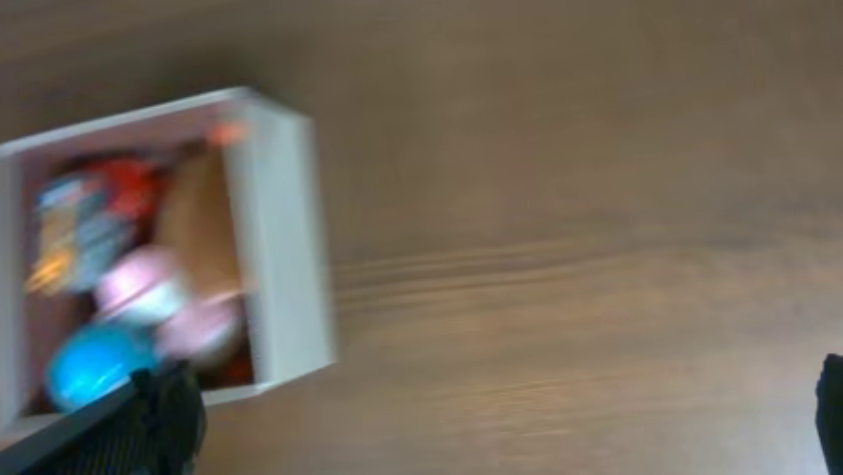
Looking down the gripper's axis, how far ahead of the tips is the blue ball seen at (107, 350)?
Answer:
Roughly 23.3 centimeters
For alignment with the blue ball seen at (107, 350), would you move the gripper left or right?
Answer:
Left
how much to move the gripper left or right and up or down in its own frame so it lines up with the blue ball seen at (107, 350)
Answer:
Left by 25.2 centimeters, down by 19.7 centimeters
